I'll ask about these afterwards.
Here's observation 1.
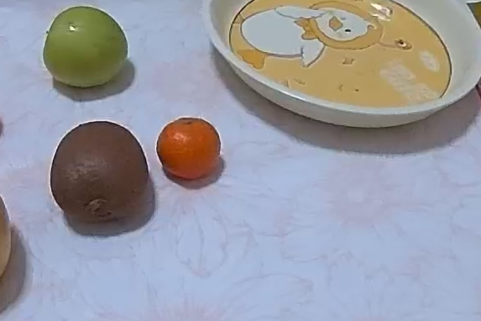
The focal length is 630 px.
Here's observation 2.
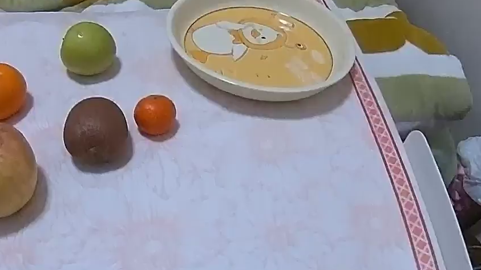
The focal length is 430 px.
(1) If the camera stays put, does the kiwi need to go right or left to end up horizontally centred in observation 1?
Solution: right
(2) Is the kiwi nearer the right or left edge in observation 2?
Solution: left
